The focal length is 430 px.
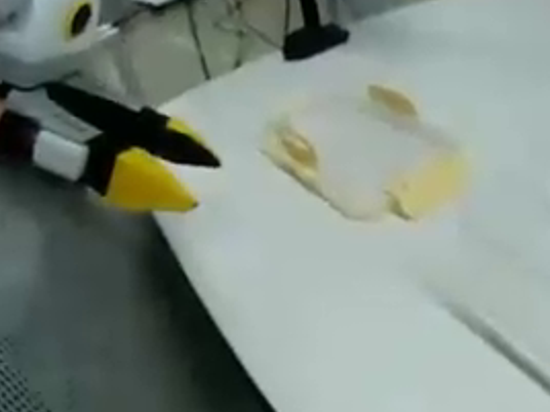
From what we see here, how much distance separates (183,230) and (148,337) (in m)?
0.11

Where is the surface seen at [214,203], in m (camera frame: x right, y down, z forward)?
(-0.049, -0.002, 0.347)

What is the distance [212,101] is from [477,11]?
1.474 ft

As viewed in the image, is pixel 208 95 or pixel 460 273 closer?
pixel 460 273

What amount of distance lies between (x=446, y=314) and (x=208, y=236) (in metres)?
0.18

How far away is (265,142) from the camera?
1.327ft

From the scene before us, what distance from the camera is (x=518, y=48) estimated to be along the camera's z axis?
0.45m

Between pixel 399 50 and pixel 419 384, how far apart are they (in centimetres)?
44.9

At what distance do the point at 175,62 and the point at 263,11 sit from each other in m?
1.17

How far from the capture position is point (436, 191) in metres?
0.28

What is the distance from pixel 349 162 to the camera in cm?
33.6

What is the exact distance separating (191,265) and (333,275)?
103 mm

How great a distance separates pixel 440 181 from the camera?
0.946ft

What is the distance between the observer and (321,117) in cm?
41.1

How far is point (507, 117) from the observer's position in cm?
33.1

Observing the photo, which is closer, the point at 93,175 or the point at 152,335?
the point at 93,175

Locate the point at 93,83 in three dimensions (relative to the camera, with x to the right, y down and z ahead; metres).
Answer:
(-0.133, -0.087, 0.282)

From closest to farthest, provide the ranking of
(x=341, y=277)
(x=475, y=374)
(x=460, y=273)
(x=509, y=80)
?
1. (x=475, y=374)
2. (x=460, y=273)
3. (x=341, y=277)
4. (x=509, y=80)

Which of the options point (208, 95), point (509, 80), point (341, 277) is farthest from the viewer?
point (208, 95)

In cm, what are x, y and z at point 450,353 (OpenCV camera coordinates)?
(8.2, 7.2, 18.8)

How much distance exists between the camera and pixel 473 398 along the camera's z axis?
16.6 cm

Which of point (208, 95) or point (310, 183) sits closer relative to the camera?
point (310, 183)

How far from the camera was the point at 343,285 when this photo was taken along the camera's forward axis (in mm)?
243
